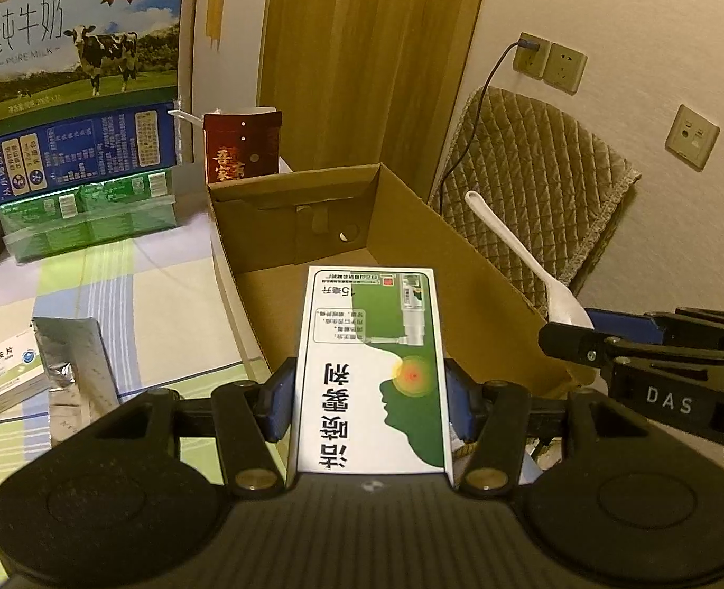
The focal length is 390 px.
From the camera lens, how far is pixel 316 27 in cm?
59.6

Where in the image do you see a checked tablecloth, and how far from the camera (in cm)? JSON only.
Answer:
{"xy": [131, 298], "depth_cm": 41.5}

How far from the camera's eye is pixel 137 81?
0.354 m

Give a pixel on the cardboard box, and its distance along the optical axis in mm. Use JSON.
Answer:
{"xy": [432, 229], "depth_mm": 402}

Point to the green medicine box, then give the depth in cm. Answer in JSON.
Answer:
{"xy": [372, 367], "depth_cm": 13.9}

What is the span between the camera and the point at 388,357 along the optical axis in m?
0.142

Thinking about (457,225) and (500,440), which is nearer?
(500,440)

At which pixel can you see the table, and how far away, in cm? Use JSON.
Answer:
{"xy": [167, 304], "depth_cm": 42.1}

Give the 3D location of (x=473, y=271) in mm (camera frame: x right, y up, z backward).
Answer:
(105, 21, -362)

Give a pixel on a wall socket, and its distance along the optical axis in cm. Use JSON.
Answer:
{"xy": [532, 56], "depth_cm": 66.5}

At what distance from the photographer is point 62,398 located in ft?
0.828

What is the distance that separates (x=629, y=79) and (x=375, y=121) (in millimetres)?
551

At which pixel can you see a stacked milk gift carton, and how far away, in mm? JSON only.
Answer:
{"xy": [76, 34], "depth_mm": 272}

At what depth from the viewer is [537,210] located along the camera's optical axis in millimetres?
711

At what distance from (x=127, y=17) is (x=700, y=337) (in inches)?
22.21

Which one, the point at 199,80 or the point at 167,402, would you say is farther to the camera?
the point at 199,80

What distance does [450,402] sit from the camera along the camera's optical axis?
12.9cm

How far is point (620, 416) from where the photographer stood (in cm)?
7.4

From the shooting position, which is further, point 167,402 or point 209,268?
point 209,268

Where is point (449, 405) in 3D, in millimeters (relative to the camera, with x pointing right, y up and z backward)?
(30, -38, -129)

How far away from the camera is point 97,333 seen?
359mm

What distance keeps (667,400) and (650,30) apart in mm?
715

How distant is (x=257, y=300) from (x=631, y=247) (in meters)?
0.667
